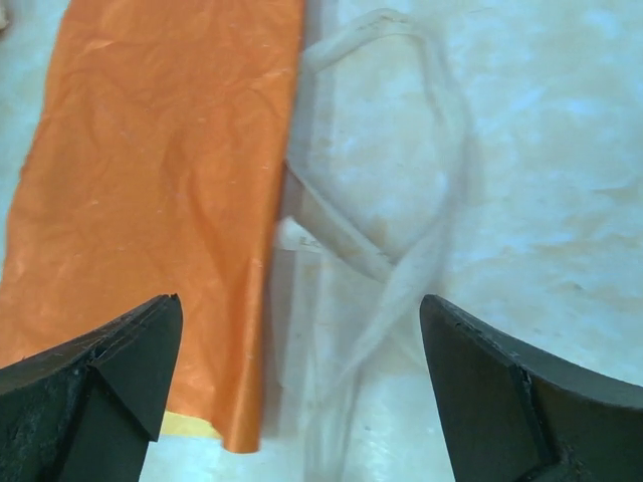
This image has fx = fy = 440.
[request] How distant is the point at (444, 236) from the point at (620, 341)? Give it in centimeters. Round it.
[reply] Measured point to point, the point at (620, 341) and the point at (444, 236) are 11cm apart.
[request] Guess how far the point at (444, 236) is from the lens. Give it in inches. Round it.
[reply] From where the picture was taken, the point at (444, 236) is about 11in away.
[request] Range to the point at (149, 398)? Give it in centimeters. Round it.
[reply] The point at (149, 398) lies at roughly 12cm from the camera.
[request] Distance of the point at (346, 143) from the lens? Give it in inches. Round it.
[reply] The point at (346, 143) lies at roughly 12in from the camera.
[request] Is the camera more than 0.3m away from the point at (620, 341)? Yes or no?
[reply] no
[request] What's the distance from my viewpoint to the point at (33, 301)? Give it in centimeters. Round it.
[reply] The depth of the point at (33, 301) is 35cm.
